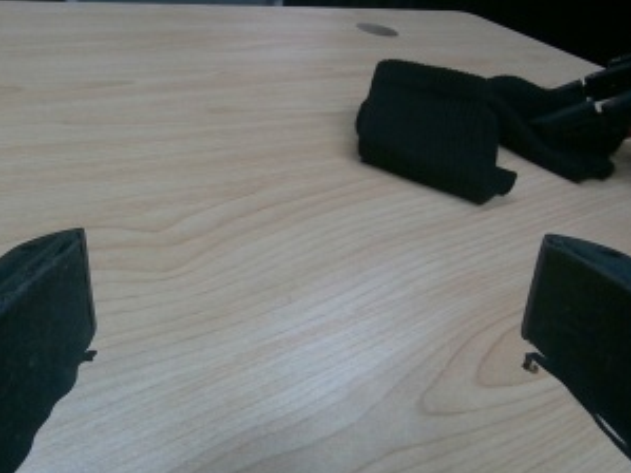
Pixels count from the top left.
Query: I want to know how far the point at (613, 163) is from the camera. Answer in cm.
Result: Roughly 33.7 centimeters.
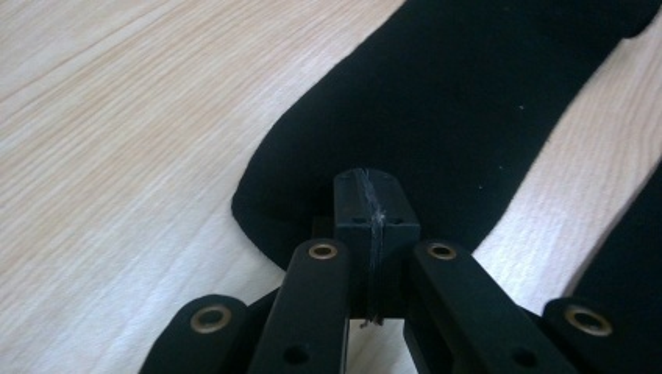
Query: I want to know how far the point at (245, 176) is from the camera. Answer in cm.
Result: Roughly 11.5 centimeters.
